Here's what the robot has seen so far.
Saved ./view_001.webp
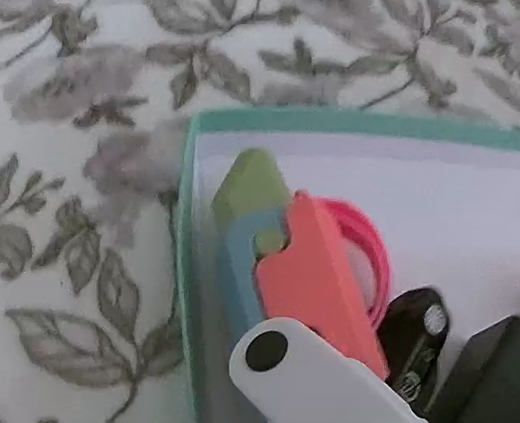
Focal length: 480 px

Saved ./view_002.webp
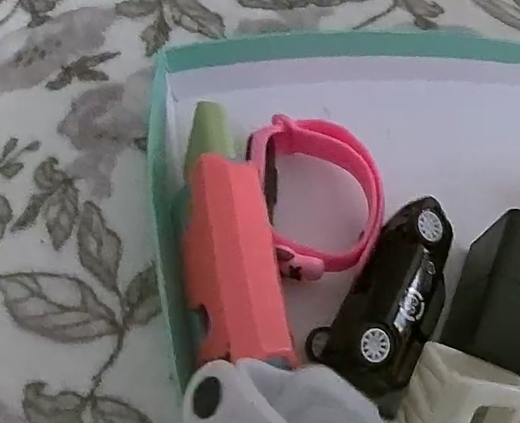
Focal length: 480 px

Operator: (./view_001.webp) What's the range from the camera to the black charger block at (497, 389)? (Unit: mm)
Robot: I'd estimate 137 millimetres.
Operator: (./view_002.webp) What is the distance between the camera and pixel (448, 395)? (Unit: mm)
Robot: Roughly 115 millimetres.
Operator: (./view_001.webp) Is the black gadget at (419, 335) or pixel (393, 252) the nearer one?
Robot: The black gadget at (419, 335), by the look of it.
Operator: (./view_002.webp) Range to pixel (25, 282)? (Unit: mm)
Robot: Around 173 millimetres.
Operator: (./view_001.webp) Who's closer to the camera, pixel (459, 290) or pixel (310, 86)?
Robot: Pixel (459, 290) is closer.
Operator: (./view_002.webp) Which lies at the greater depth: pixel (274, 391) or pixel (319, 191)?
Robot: I think pixel (319, 191).
